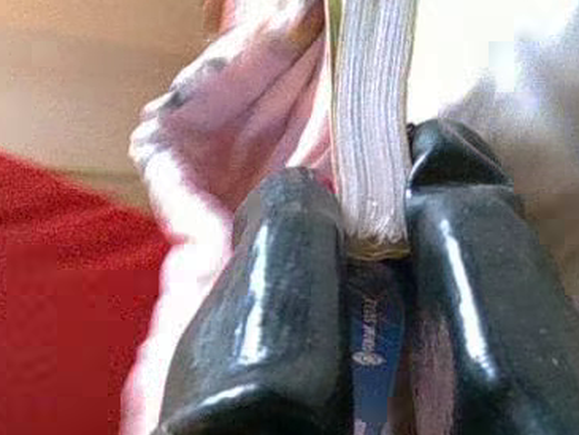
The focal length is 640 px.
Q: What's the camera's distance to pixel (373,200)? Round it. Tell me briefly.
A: Pixel (373,200) lies at roughly 0.08 m from the camera.
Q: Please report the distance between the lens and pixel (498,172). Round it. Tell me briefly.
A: The range from the camera to pixel (498,172) is 0.08 m.
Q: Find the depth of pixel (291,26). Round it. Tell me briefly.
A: The range from the camera to pixel (291,26) is 0.33 m.
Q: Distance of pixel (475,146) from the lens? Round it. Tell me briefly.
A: By my estimate, pixel (475,146) is 0.08 m from the camera.
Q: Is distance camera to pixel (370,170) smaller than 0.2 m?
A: Yes.
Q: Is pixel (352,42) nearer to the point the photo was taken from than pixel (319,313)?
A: No.
